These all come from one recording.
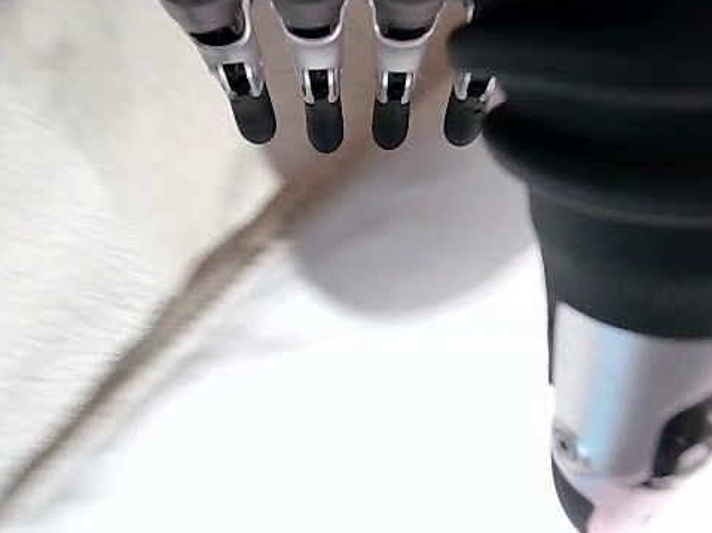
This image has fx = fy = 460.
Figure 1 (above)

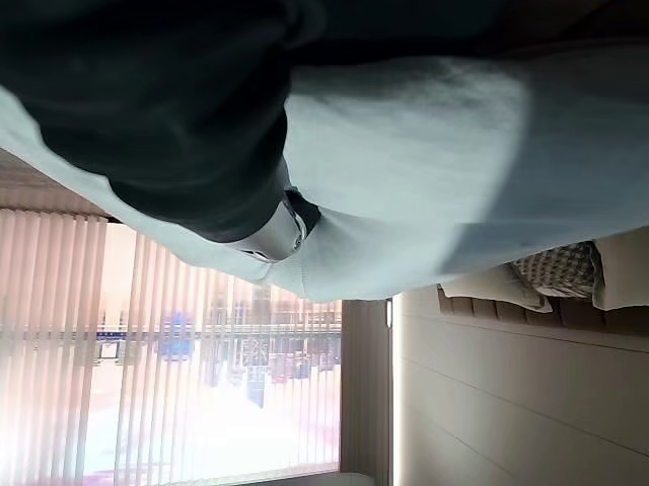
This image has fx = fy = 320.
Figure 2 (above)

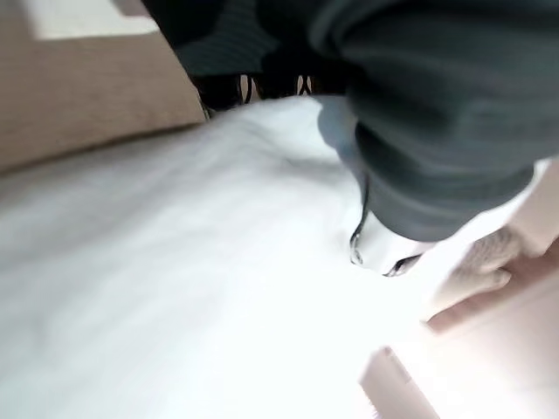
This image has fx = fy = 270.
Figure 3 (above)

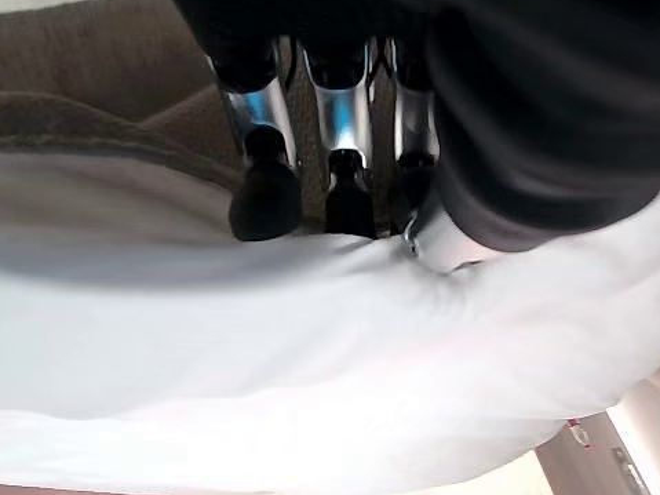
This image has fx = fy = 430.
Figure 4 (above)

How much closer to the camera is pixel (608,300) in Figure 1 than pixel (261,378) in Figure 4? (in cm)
8.3 cm
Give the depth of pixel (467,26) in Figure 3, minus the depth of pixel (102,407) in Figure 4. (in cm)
-7.0 cm
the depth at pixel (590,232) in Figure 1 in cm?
7.0 cm
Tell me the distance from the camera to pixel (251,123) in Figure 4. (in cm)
13.2 cm
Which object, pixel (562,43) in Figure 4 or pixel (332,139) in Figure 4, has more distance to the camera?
pixel (332,139) in Figure 4
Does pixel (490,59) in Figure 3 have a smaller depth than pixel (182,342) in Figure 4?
yes
